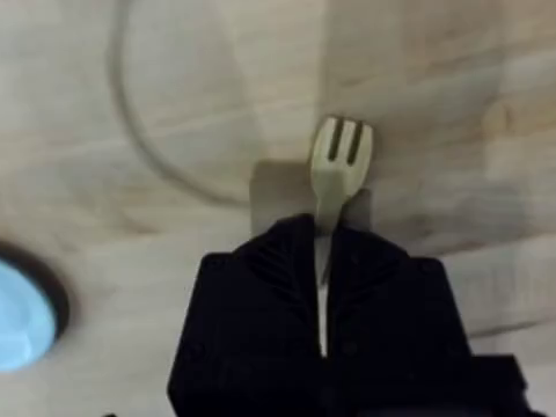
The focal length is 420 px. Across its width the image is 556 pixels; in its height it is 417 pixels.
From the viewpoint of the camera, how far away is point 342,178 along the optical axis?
199 mm

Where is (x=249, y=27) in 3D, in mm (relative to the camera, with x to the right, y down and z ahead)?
(-11, -73, 171)

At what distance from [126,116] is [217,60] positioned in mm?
48

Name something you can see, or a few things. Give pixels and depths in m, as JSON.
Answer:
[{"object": "fork", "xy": [336, 156], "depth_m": 0.199}]

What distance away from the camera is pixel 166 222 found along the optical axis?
214 mm

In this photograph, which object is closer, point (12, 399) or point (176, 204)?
point (176, 204)

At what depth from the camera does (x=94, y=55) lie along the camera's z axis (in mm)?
181

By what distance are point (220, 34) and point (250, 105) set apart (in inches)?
1.21

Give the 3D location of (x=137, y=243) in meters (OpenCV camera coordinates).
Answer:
(-0.070, 0.018, 0.220)

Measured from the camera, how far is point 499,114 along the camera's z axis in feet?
0.580

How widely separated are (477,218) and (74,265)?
0.672 ft

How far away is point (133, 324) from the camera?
0.244 m

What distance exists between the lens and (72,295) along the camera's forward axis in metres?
0.238

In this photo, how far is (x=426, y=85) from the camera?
17.4 centimetres

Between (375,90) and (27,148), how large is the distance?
0.157 meters

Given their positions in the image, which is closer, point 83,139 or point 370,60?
point 370,60

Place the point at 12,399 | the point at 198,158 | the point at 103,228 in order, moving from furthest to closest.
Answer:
1. the point at 12,399
2. the point at 103,228
3. the point at 198,158

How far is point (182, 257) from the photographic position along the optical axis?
22.2cm
